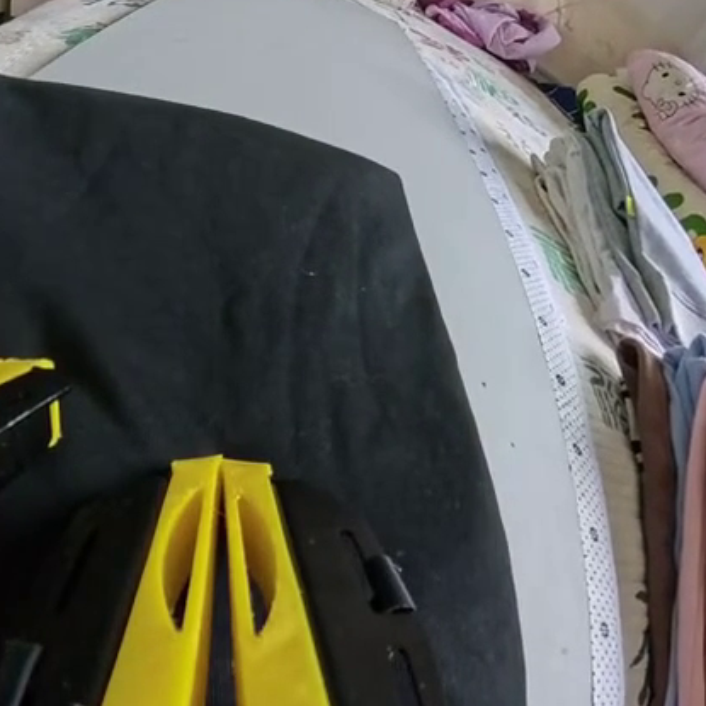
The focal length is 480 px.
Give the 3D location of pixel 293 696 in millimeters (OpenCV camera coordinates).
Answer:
(-6, 48, 56)

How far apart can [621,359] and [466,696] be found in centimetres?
38.5

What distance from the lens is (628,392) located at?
0.431 metres

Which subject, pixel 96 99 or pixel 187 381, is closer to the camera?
pixel 187 381

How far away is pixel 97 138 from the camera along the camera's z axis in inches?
8.27

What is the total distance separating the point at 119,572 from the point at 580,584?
0.266 meters

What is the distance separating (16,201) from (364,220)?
182mm

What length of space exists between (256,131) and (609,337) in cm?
40.3

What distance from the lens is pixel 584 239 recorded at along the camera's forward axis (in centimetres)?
57.4

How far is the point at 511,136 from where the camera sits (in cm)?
81.3

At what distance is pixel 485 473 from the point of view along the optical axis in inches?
8.36

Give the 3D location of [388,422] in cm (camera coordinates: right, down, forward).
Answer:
(1.5, 2.8, 20.3)

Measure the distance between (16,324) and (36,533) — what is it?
0.076 meters

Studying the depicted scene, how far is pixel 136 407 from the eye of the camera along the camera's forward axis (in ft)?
0.484

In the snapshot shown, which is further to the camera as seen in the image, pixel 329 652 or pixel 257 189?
pixel 257 189

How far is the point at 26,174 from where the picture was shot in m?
0.179

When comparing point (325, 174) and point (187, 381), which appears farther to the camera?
point (325, 174)

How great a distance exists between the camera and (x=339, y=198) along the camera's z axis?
0.906ft

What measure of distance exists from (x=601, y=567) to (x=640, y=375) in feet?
0.691

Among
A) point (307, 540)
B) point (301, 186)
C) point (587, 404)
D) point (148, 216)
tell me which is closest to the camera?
point (307, 540)

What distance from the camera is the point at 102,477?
12.8cm

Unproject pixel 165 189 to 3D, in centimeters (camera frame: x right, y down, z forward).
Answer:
(-8.3, -8.0, 21.2)

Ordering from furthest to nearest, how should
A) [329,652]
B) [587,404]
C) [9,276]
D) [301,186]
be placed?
[587,404], [301,186], [9,276], [329,652]
